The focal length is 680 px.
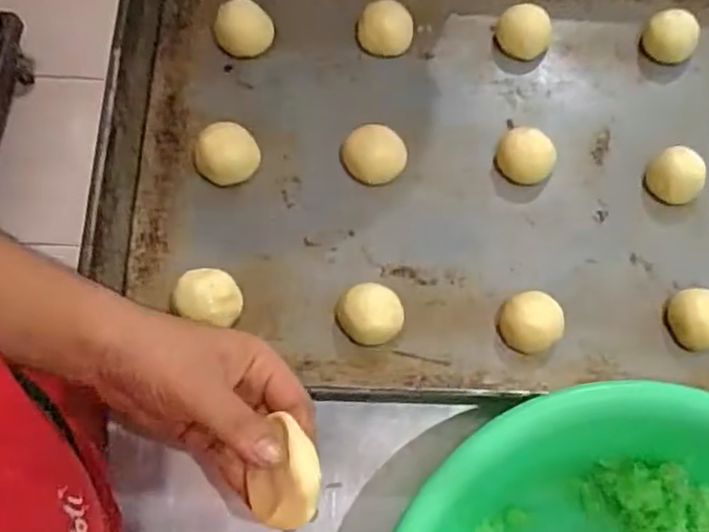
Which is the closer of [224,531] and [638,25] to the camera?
[224,531]

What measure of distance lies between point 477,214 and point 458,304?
0.078 meters

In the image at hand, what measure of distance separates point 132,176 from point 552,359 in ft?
1.187

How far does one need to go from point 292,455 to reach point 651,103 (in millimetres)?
435

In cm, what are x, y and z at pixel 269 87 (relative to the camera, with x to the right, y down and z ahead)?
(-6.8, -14.8, 60.7)

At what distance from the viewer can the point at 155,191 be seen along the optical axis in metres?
0.571

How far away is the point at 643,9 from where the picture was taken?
612 mm

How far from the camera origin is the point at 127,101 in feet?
1.854

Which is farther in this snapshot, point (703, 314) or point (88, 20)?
point (88, 20)

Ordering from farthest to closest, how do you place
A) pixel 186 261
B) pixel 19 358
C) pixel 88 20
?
pixel 88 20 → pixel 186 261 → pixel 19 358

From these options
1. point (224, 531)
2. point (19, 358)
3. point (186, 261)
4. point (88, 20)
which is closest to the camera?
point (19, 358)

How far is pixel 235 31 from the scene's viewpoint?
0.608 metres

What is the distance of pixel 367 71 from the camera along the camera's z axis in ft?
2.008

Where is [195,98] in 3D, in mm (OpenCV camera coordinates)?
(-128, -136, 602)

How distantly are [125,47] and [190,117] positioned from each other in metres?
0.069

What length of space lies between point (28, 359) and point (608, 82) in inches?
19.37

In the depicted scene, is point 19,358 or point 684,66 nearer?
point 19,358

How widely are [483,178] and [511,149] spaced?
32 millimetres

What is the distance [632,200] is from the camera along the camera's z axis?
0.551 m

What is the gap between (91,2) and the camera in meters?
1.553

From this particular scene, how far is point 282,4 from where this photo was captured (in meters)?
0.656

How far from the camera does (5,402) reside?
0.345m

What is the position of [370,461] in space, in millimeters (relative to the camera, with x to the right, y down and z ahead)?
(13, 146, 497)
